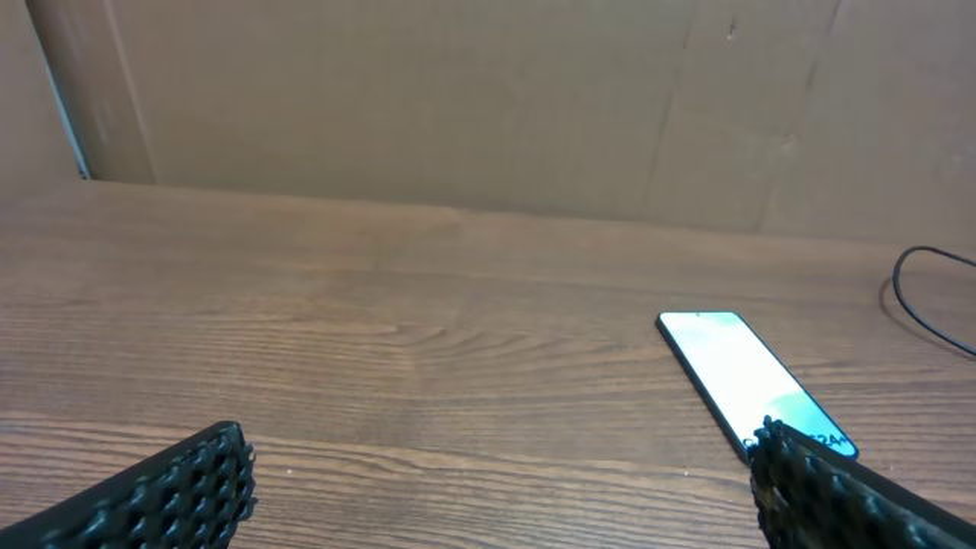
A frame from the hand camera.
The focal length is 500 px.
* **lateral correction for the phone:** right by 7.3 inches
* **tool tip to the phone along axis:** 8.1 inches
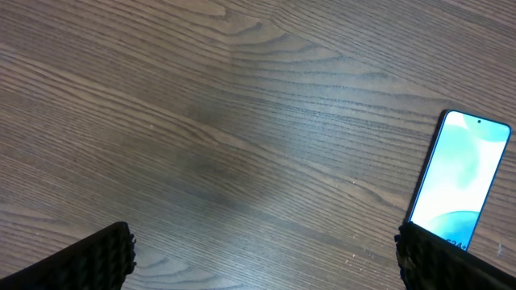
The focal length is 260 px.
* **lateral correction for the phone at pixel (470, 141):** right by 9.1 inches
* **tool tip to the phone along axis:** 7.3 inches
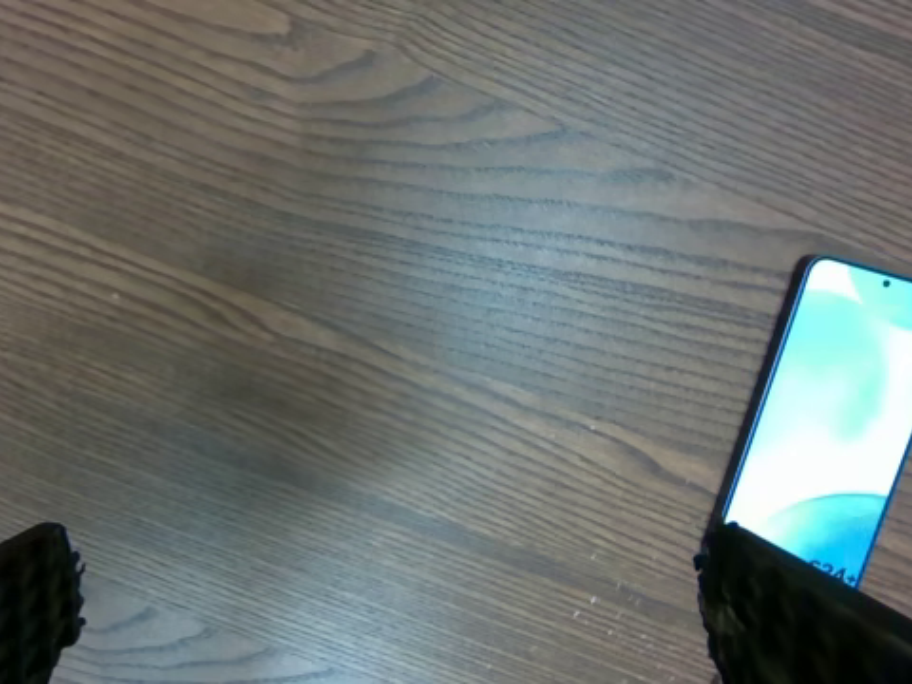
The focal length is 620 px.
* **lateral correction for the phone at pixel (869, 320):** right by 9.0 inches
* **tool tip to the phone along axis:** 7.4 inches
